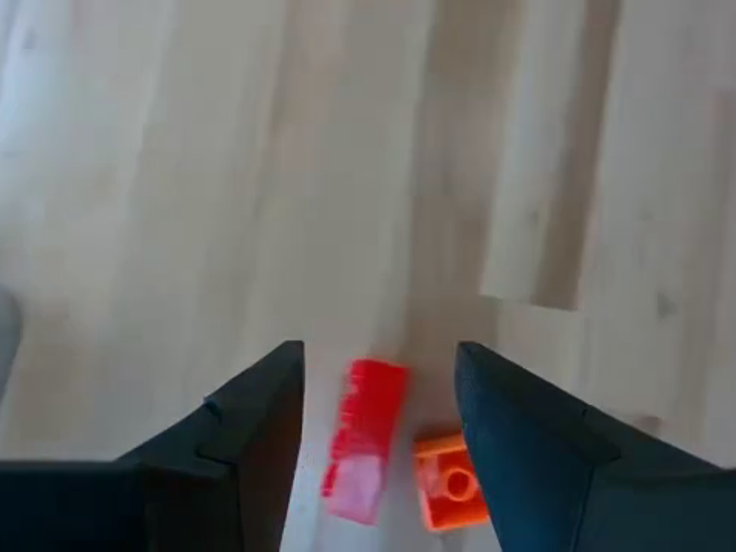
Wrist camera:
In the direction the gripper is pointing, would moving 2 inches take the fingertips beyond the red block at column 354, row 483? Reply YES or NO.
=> NO.
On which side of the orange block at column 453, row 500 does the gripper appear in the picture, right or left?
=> Left.
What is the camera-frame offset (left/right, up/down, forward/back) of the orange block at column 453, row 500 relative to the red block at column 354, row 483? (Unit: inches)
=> Right: 1.7 inches, down: 0.3 inches, back: 0.0 inches.
